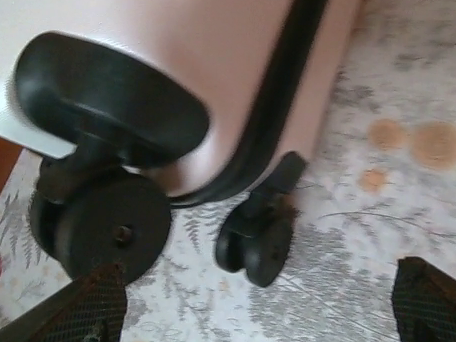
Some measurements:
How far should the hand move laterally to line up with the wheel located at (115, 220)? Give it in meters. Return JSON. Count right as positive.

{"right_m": -0.064}

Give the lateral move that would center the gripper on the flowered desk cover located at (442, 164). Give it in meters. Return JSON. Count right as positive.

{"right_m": 0.142}

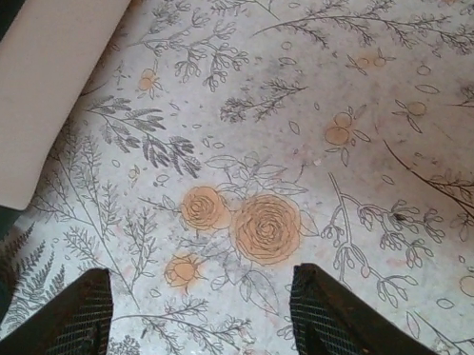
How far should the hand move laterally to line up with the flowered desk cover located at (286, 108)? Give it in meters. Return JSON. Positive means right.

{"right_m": 0.053}

